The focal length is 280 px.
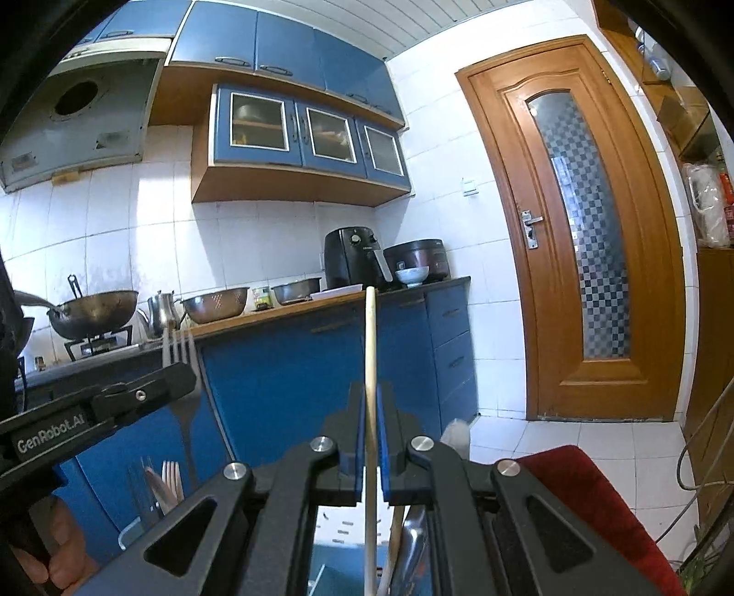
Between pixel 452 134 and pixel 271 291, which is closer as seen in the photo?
pixel 271 291

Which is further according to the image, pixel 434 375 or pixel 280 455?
pixel 434 375

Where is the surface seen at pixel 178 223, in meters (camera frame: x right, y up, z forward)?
(-0.762, 0.380, 0.897)

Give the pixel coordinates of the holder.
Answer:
(340,541)

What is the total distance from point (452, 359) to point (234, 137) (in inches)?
51.42

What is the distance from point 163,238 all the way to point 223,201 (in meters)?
0.31

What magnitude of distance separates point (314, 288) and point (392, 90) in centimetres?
139.3

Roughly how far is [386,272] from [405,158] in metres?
0.87

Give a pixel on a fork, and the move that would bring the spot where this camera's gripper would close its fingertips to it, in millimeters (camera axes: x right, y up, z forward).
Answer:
[184,412], offset (-104, -16, -2)

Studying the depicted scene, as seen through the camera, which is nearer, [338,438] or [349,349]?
[338,438]

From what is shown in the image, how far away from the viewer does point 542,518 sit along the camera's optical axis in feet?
0.16

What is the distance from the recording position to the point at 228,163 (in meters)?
0.76

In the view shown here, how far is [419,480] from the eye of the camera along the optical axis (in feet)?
0.23

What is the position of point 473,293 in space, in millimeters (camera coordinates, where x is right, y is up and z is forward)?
(550, 130, 1395)

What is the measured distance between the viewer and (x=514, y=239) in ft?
3.85

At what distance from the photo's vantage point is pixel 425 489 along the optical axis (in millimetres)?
68

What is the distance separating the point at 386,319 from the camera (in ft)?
3.13

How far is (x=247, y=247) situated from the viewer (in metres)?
1.12

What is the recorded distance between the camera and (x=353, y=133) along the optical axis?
118.1cm

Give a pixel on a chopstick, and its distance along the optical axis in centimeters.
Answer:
(370,348), 13.4 centimeters
